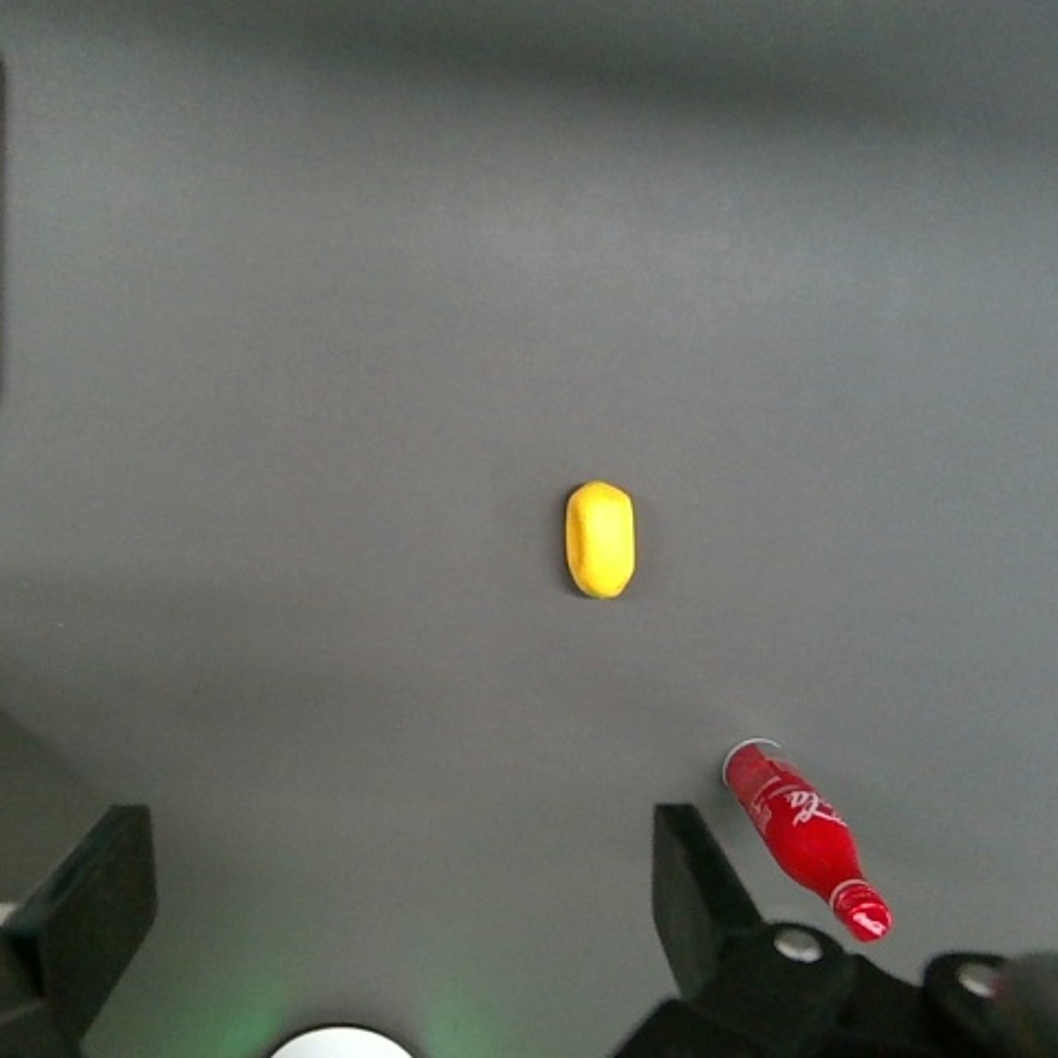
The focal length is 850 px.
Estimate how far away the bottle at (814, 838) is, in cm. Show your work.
Physical size ~ 4.9 cm
Opposite edges: (781, 863), (841, 818)
Size in pixels = sqrt((841 - 781)**2 + (863 - 818)**2) = 75 px
Distance = focal length * physical size / size in pixels = 850 * 4.9 / 75 = 55.5 cm
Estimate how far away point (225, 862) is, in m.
0.667
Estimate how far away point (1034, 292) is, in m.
0.598
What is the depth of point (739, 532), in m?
0.626
